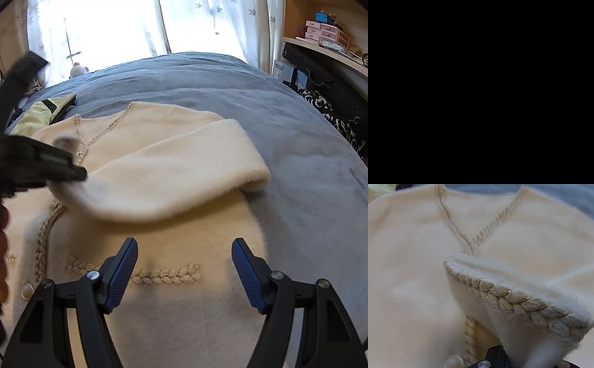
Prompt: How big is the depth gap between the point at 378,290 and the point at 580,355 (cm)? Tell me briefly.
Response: About 4.9 cm further away.

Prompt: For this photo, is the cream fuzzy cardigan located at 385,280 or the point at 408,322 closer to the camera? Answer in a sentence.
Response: The point at 408,322 is closer to the camera.

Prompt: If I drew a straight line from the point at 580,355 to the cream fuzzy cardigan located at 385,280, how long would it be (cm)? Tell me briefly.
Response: About 25.1 cm, straight-line.

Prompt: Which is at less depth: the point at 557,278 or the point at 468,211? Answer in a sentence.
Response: The point at 557,278 is nearer the lens.

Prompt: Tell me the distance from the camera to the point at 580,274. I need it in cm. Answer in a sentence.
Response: It's roughly 19.4 cm from the lens.

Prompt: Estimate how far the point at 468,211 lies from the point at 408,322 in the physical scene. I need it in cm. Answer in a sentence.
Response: My estimate is 19.2 cm.

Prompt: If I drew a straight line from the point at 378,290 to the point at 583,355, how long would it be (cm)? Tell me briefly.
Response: About 25.7 cm, straight-line.

